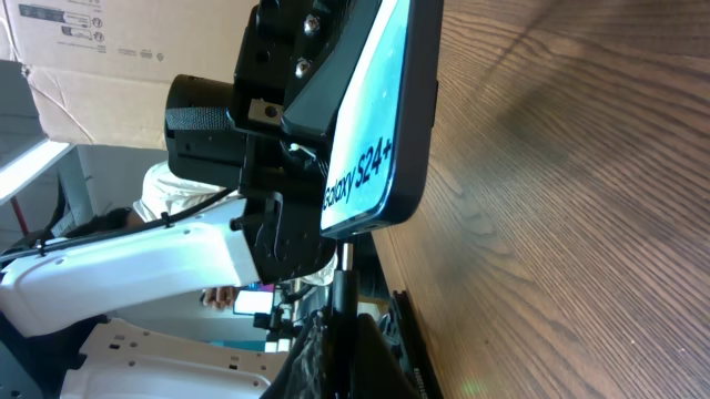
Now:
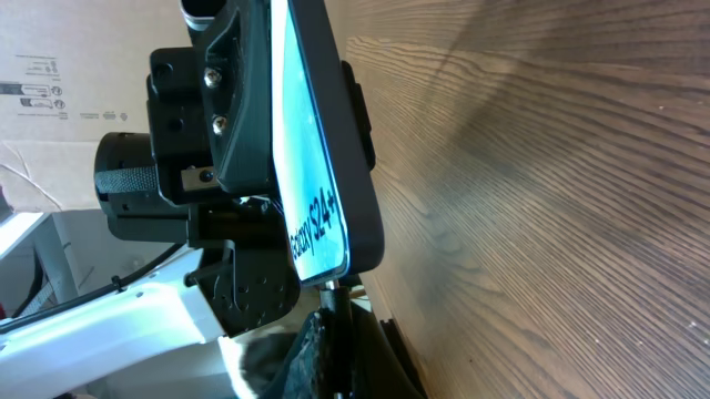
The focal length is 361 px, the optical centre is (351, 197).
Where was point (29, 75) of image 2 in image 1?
[71, 3]
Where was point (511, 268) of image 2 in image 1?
[548, 259]
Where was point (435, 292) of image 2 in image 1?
[458, 271]
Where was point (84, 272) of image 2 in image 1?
[103, 206]
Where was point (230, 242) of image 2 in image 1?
[278, 194]
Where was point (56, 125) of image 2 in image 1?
[93, 58]
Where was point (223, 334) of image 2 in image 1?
[258, 280]
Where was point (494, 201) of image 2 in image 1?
[540, 189]
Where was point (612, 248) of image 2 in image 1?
[670, 254]
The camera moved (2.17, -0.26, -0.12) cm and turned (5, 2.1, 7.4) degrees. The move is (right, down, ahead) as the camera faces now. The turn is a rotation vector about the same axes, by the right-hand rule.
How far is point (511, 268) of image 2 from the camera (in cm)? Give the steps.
In image 1: (548, 259)
Lens distortion: small
With the camera's turn undone = (548, 259) rotated by (-5, -2.1, -7.4) degrees = (542, 265)
Parallax in x = 542 − 511 = 31 px
Pixels from centre = 542 − 351 = 191 px
Depth = (focal length × move right − pixels from centre × move ahead) ÷ parallax = (361 × 2.17 − 191 × (-0.12)) ÷ 31 = (783.37 − (-22.92)) ÷ 31 = 806.29 ÷ 31 = 26.0 cm
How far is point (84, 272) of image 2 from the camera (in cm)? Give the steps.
In image 1: (103, 206)
Lens distortion: small
With the camera's turn undone = (103, 206) rotated by (-5, -2.1, -7.4) degrees = (86, 272)
Parallax in x = 86 − 84 = 2 px, too small to triangulate
Depth by eye ≈ 359.2 cm
